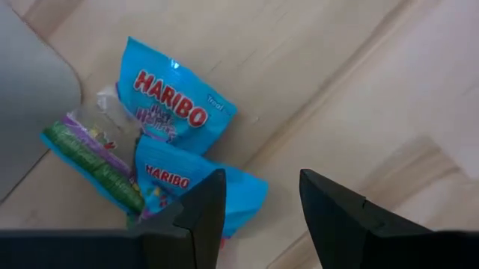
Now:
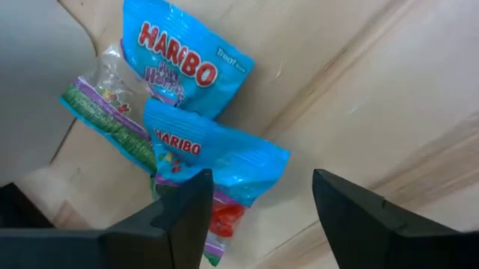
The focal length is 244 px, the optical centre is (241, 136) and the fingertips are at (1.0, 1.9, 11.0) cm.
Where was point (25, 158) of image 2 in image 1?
out of view
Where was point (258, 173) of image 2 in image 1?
[243, 203]
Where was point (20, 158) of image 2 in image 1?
out of view
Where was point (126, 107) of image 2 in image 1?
[112, 144]
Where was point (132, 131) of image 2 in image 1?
[114, 167]
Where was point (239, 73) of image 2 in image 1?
[225, 117]
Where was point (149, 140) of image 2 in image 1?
[131, 176]
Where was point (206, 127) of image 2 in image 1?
[196, 162]
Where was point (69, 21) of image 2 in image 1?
[59, 62]
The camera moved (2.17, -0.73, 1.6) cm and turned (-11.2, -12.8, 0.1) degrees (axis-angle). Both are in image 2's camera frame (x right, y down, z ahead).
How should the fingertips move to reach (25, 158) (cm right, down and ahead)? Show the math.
Match in image 1: out of view, so can't triangulate
Estimated depth ~ 15.6 cm
Right of the camera ~ -14.1 cm
Down from the camera ~ 1.4 cm
Offset = (right, down, depth) - fingertips = (-14.1, 1.4, 15.6) - (1.0, 1.9, 11.0) = (-15.1, -0.5, 4.6) cm
Between the fingers? no
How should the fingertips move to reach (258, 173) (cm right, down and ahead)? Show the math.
Match in image 1: (243, 203)
Lens distortion: small
Without the rotation = (243, 203) rotated by (11.2, 12.8, -0.1) degrees = (298, 155)
Disparity in x = 298 - 258 = 40 px
Pixels from centre = 298 - 241 = 57 px
Depth = (focal length * move right - pixels from centre * move ahead) / disparity = (244 * 2.17 - 57 * 1.6) / 40 = (529.48 - 91.2) / 40 = 438.28 / 40 = 11.0 cm
Right of the camera = (x - centre x) * depth / focal length = (258 - 241) * 11.0 / 244 = 0.8 cm
Down from the camera = (y - centre y) * depth / focal length = (173 - 136) * 11.0 / 244 = 1.7 cm
Offset = (right, down, depth) - fingertips = (0.8, 1.7, 11.0) - (1.0, 1.9, 11.0) = (-0.2, -0.2, 0.0) cm
Between the fingers? yes
